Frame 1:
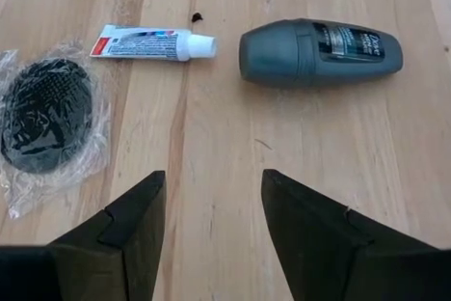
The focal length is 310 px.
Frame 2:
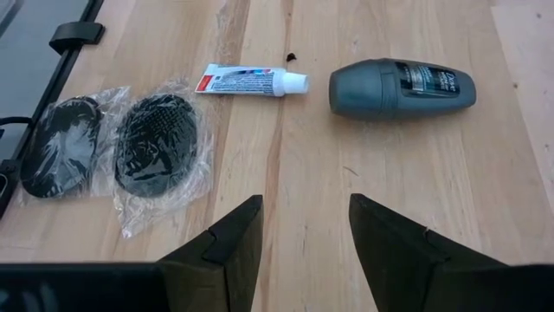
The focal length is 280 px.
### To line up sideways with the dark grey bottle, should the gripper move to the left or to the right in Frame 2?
Right.

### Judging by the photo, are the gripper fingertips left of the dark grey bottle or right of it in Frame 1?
Left.

